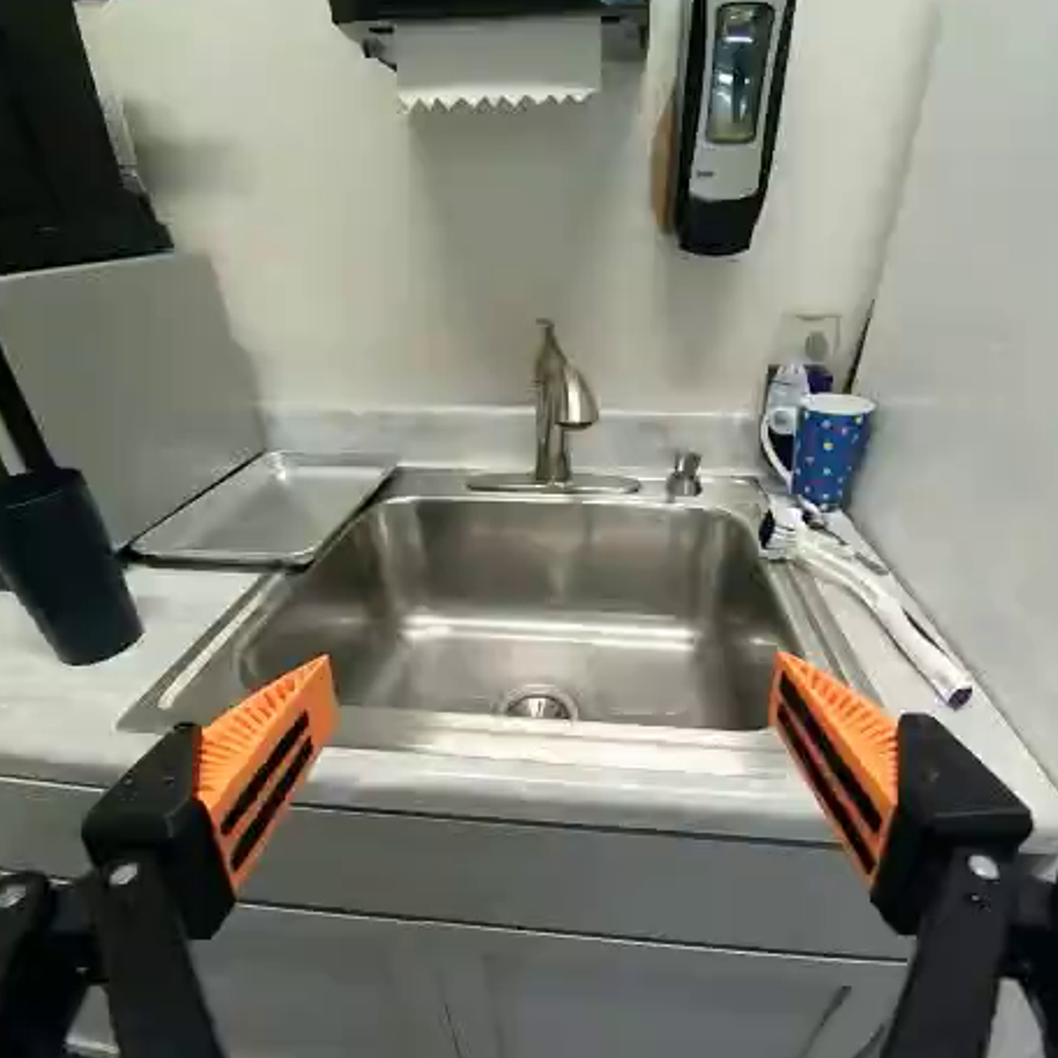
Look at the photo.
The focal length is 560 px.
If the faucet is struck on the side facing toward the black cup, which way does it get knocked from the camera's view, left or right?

right

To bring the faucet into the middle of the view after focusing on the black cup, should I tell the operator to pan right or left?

right

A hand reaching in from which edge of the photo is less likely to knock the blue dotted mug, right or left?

left

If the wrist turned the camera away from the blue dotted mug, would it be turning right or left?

left

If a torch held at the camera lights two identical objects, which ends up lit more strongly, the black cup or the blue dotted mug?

the black cup

